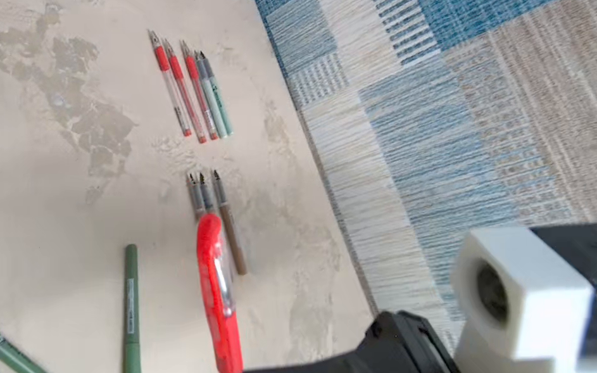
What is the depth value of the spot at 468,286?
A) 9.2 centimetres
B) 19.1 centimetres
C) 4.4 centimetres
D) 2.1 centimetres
B
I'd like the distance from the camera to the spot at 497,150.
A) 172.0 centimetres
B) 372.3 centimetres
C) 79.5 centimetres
C
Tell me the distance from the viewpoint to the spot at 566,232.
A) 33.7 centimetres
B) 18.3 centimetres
B
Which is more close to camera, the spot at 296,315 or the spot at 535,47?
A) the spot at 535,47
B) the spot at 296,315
B
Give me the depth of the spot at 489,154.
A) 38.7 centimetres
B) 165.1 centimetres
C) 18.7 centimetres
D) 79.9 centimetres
D
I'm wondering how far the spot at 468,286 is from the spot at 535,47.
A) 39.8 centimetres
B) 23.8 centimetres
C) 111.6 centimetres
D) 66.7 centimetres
D
